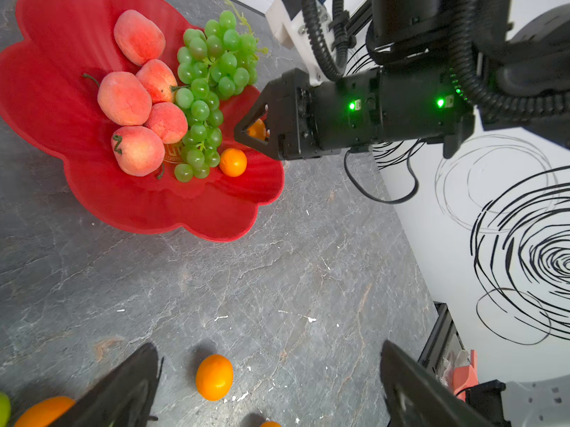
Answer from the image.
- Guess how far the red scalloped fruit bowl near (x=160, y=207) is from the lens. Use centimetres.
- Looks like 22cm.
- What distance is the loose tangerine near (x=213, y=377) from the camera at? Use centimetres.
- It's roughly 20cm from the lens.
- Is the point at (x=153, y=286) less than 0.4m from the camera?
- Yes.
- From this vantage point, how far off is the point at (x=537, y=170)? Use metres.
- Estimated at 0.51m.
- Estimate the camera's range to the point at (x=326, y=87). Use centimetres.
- Its depth is about 21cm.
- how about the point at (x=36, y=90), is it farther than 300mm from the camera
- No.
